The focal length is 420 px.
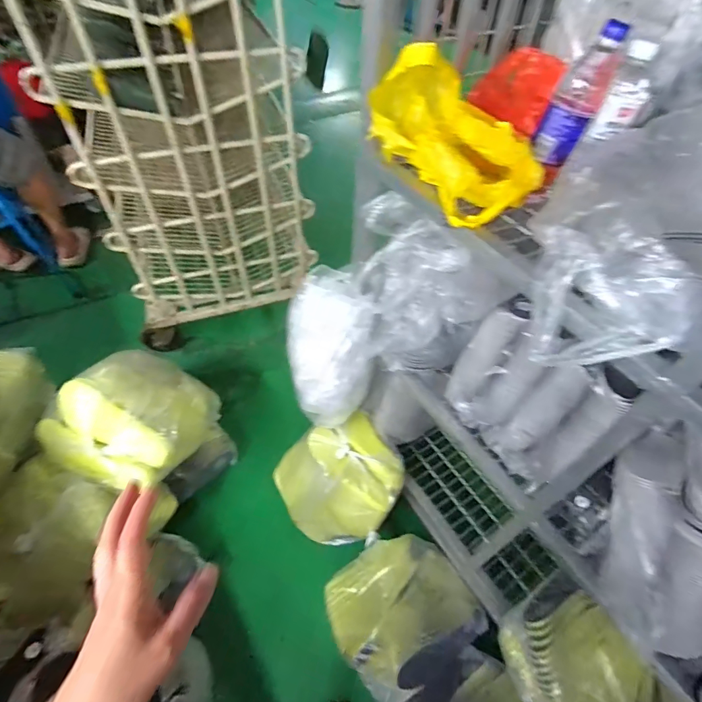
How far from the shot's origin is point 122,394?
99.1 cm

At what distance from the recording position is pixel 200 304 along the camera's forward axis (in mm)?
1468

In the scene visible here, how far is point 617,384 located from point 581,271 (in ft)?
0.668

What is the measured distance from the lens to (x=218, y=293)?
1.461 m

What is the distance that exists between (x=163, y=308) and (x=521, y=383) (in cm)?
119.9

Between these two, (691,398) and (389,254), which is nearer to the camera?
(691,398)

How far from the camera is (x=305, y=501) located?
1.164m

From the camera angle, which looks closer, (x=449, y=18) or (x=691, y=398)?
(x=691, y=398)

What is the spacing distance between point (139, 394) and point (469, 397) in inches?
30.76

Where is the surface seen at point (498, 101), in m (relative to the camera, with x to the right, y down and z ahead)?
(0.235, -0.396, 0.649)

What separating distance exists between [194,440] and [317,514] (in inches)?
15.54

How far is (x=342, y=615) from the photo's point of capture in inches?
39.45

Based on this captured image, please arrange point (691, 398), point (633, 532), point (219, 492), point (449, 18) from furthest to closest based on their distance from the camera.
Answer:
point (219, 492) → point (449, 18) → point (633, 532) → point (691, 398)

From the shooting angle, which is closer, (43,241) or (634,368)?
(634,368)

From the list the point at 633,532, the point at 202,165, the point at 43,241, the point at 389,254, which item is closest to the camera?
the point at 633,532

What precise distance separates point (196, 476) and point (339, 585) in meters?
0.498

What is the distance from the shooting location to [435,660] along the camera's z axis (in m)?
0.944

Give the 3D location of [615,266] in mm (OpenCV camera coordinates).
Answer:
(271, -87, 420)

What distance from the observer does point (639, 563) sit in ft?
1.755

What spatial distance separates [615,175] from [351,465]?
850 millimetres

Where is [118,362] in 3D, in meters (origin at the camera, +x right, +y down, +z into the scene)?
(-0.590, 0.029, 1.073)

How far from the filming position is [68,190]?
1.883 metres

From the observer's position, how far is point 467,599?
3.284 ft
